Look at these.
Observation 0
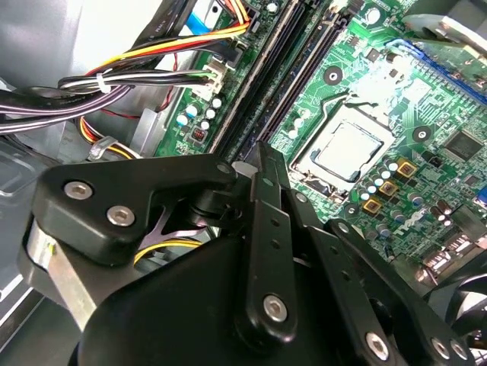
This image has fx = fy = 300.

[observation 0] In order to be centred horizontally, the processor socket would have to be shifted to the left.
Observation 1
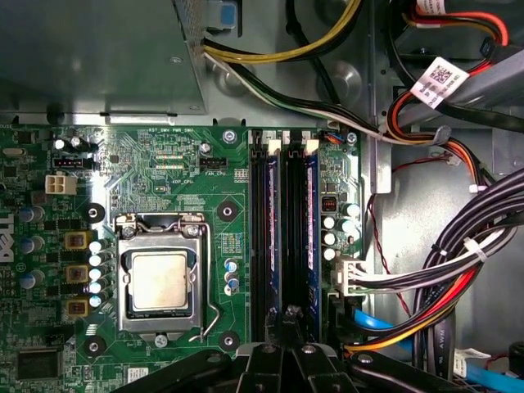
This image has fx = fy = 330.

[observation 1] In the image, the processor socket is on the left.
